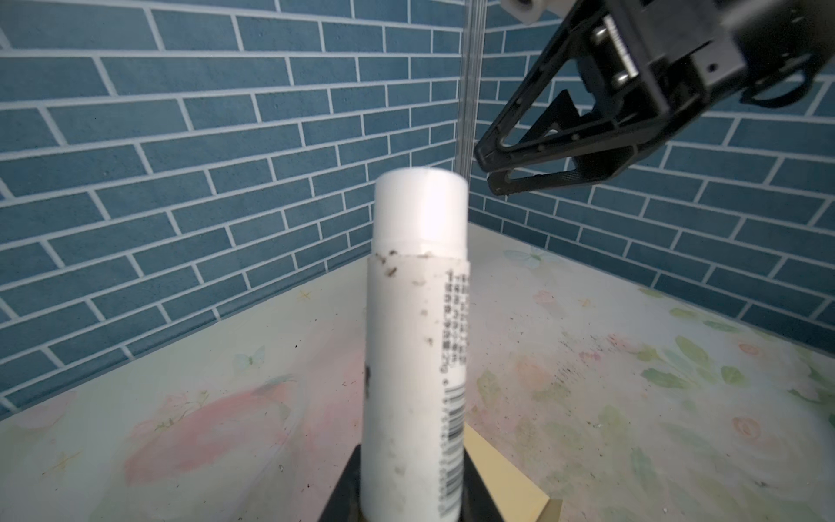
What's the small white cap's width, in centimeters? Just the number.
2.2
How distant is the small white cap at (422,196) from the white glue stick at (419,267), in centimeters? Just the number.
1.5
